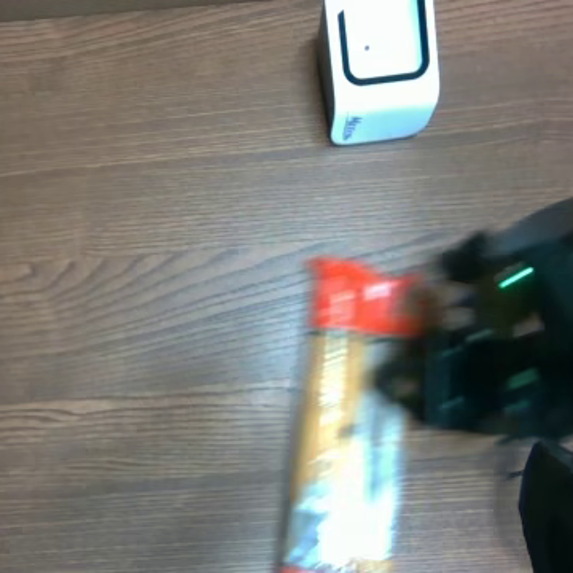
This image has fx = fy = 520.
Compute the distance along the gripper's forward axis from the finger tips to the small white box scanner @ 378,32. Estimated 40.5 cm.
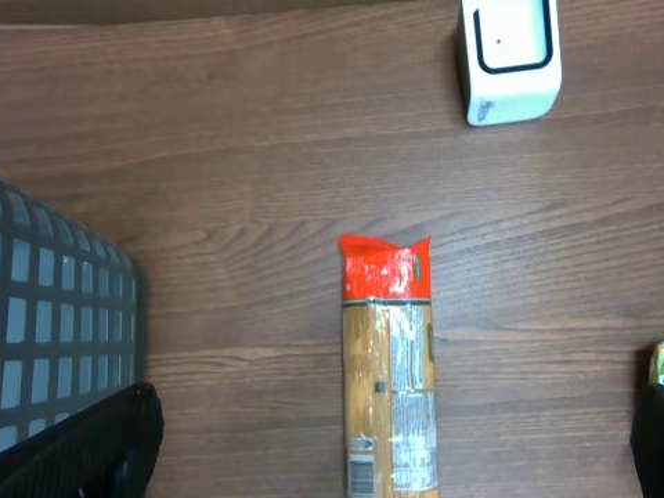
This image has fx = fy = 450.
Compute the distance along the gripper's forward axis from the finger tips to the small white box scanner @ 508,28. Estimated 40.5 cm.
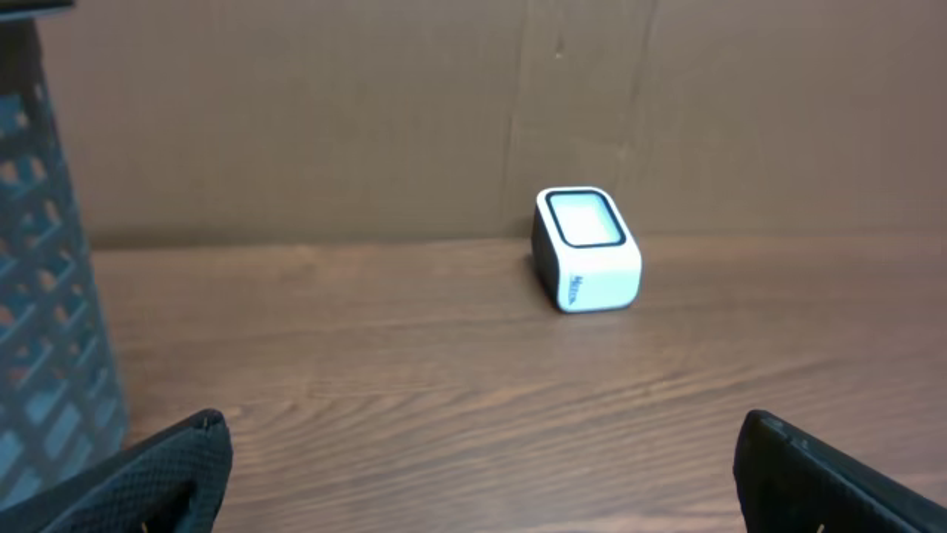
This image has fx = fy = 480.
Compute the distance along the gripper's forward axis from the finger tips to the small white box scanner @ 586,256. Estimated 36.2 cm.
